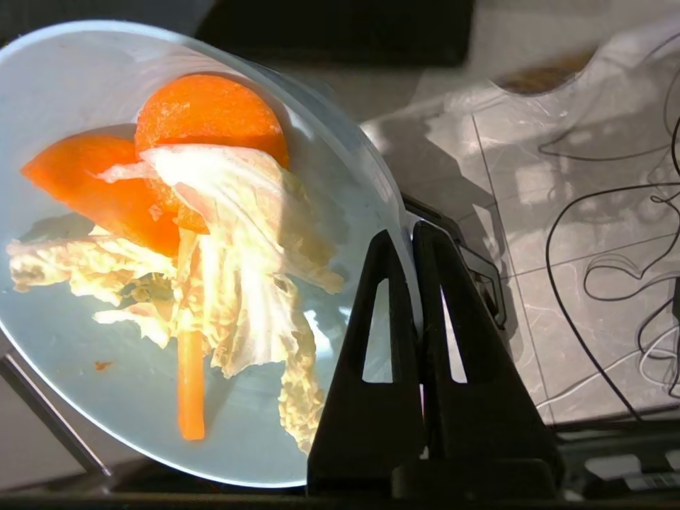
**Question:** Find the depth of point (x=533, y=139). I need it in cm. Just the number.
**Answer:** 96.9

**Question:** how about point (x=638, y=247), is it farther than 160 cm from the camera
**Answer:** no

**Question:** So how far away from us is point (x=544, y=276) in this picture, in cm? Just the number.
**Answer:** 111.2

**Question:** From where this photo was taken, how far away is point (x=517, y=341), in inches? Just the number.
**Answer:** 47.7

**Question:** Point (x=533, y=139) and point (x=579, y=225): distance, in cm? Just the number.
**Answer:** 24.3

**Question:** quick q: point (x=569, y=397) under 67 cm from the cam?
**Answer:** no

